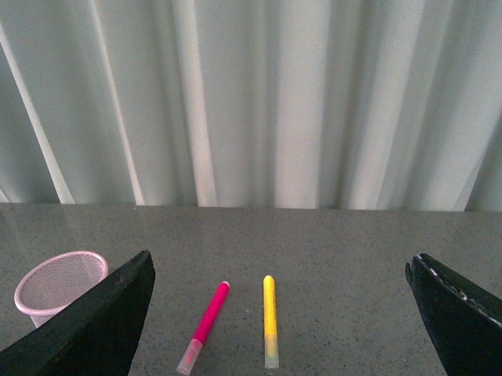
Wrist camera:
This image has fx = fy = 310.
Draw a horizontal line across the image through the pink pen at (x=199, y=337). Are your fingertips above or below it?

above

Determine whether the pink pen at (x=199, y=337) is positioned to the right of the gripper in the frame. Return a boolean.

false

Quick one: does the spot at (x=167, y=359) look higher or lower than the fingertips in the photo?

lower

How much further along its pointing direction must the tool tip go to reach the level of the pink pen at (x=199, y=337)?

approximately 159 mm

